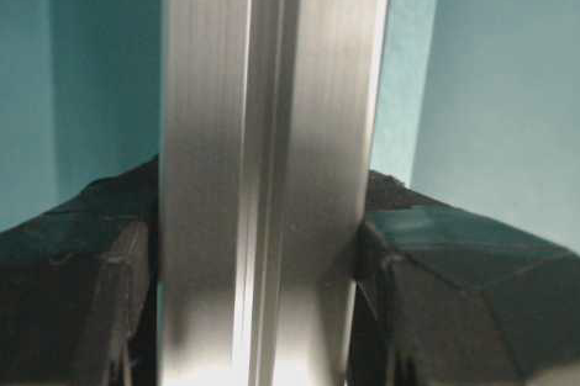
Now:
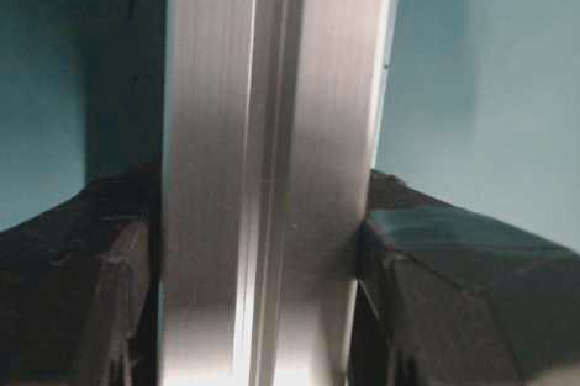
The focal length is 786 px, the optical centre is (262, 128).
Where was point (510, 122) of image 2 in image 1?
[536, 53]
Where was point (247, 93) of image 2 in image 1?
moved
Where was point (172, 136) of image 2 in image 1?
moved
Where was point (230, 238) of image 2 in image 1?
moved
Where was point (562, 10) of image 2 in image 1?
out of view
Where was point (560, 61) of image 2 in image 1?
[578, 1]
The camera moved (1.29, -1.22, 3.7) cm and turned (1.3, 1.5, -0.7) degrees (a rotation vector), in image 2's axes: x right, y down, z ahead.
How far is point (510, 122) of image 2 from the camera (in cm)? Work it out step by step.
Match in image 1: (536, 53)
Lens distortion: small
Without the rotation = (536, 53) rotated by (-1.3, -1.5, 0.7) degrees = (513, 75)
Shift in y = 75 − 122 = -47 px
Pixels from centre = 75 − 128 = -53 px
Depth = (focal length × move down − pixels from centre × move ahead) ÷ shift = (786 × (-1.22) − (-53) × 3.7) ÷ (-47) = (-958.92 − (-196.1)) ÷ (-47) = -762.82 ÷ (-47) = 16.2 cm
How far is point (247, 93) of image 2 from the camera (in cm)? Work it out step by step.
Match in image 1: it moved, so can't triangulate
Depth by eye ≈ 10.9 cm
